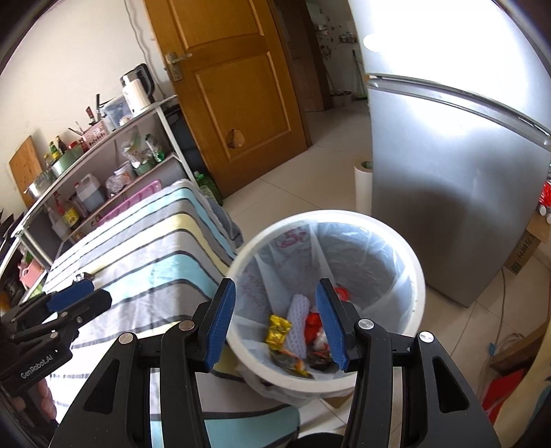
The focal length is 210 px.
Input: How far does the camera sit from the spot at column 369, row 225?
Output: ~0.273 m.
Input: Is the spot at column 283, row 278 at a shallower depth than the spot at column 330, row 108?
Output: Yes.
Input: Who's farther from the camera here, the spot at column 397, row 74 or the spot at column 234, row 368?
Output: The spot at column 397, row 74.
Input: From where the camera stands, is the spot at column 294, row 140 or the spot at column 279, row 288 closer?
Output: The spot at column 279, row 288.
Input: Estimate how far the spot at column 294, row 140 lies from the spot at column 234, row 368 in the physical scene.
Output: ~1.507 m.
